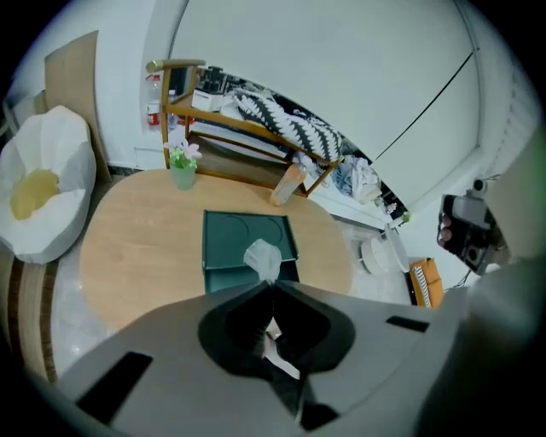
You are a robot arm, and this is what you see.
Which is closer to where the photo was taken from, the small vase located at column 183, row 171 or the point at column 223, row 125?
The small vase located at column 183, row 171 is nearer.

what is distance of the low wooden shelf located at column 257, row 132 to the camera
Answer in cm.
Its depth is about 35.8cm.

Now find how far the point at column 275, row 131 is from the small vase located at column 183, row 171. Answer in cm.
approx 29.6cm

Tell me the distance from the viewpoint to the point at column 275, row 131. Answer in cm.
I'd estimate 34.7cm.

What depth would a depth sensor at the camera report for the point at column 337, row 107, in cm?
Maybe 65.8cm.

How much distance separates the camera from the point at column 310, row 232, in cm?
It's 54.5cm away.

